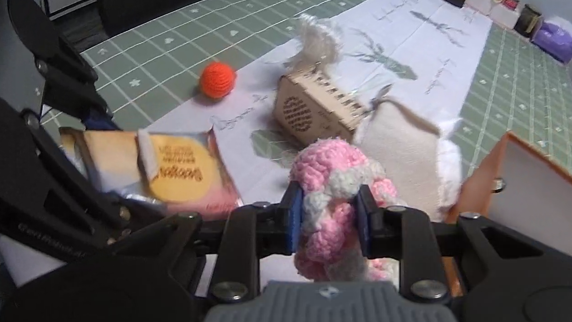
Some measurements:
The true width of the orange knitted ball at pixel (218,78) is 42 mm.
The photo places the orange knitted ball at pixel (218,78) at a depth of 385 mm.
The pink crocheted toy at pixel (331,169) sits 139 mm from the camera.
